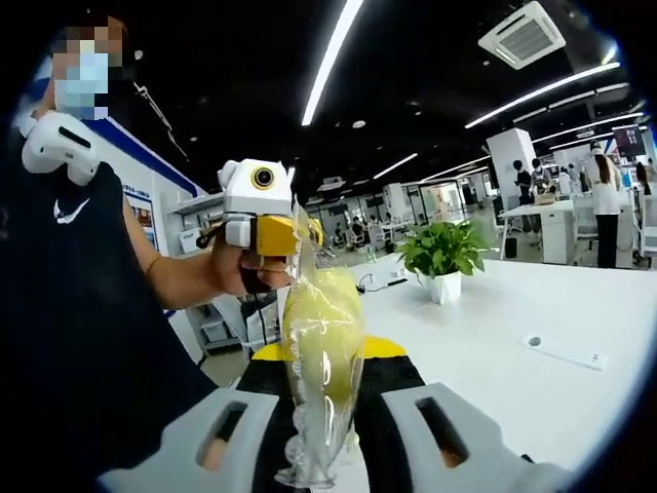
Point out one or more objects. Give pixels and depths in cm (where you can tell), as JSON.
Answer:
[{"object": "soft yellow block", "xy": [324, 318]}, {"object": "white table", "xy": [513, 390]}, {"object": "flat socket strip", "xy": [559, 351]}, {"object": "clear plastic bag", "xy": [320, 431]}, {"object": "potted plant", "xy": [443, 252], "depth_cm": 69.4}]

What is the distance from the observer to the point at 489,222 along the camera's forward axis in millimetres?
4382

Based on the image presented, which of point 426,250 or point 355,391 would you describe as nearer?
point 355,391

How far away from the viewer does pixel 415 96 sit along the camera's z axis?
2473 mm

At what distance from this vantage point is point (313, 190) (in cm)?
555.6

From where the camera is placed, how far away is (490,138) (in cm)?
390.4

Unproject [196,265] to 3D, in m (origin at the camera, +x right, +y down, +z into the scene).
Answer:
(-0.204, 0.035, 0.284)

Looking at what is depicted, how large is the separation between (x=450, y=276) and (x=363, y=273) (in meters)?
0.892

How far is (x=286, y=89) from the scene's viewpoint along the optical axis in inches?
79.63

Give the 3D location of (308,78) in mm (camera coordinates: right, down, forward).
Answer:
(-243, -1829, 1902)

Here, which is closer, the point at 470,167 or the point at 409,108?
the point at 409,108

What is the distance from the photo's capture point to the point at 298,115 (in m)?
2.635

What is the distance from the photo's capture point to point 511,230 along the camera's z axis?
10.357ft

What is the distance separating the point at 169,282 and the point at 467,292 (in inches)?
38.69

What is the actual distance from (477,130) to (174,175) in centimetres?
607.6

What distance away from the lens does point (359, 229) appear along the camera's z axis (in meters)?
5.801

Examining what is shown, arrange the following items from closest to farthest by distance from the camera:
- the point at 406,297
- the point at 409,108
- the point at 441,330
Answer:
the point at 441,330 → the point at 406,297 → the point at 409,108

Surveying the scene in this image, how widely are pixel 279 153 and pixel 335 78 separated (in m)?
1.989
